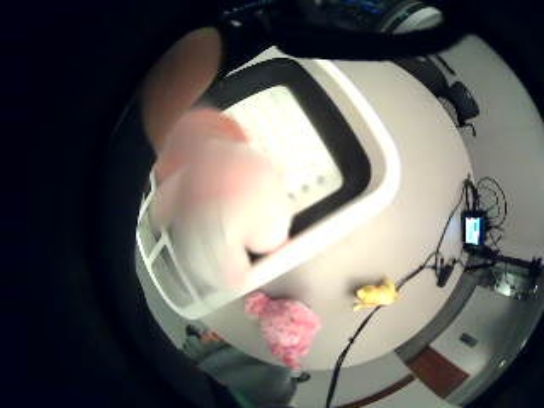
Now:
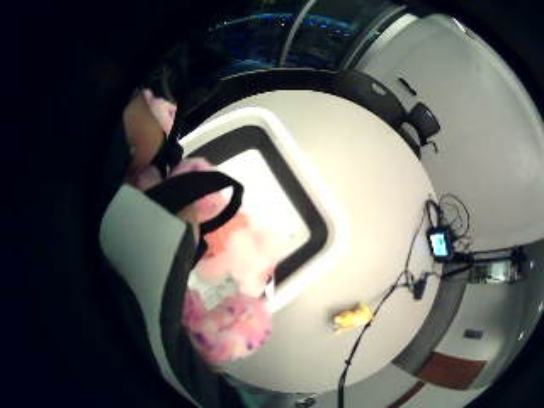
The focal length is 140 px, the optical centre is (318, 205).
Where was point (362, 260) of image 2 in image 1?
[397, 227]
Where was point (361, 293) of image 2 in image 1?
[388, 267]
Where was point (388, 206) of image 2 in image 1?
[429, 172]
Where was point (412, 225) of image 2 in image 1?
[451, 201]
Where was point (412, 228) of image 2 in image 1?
[451, 204]
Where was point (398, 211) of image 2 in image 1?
[439, 181]
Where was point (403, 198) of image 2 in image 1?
[444, 168]
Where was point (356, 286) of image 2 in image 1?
[385, 257]
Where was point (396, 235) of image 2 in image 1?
[434, 207]
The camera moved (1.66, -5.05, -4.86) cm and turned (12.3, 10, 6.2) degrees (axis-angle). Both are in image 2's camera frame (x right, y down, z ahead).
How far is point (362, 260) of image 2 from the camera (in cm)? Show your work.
Match in image 1: (397, 227)
Lens distortion: too large to triangulate
Depth ≈ 33.0 cm
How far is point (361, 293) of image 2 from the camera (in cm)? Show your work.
Match in image 1: (388, 267)
Lens distortion: too large to triangulate
Depth ≈ 30.7 cm
